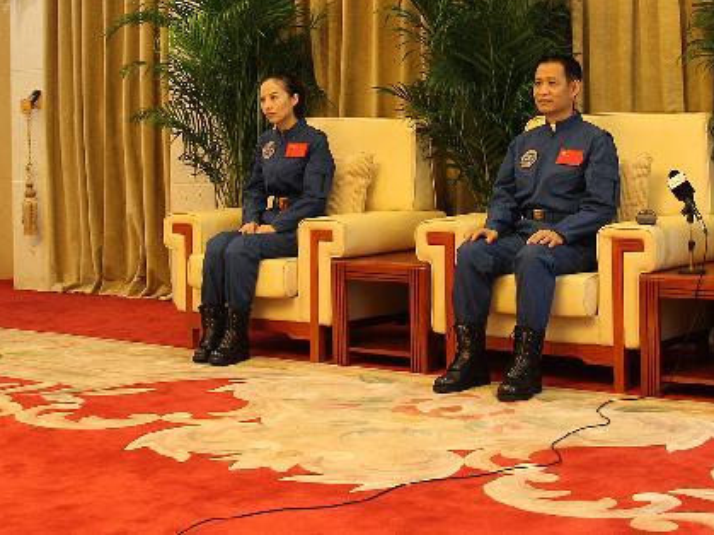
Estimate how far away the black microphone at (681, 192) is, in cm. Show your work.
Opposite edges: (671, 170), (698, 219)
Physical span across the line of sight ≈ 19.7 cm
Span in pixels = √((698 − 671)² + (219 − 170)²) = 56 px
Focal length ≈ 1380 px
Depth = focal length × physical span ÷ span in pixels = 1380 × 19.7 ÷ 56 = 485.5 cm
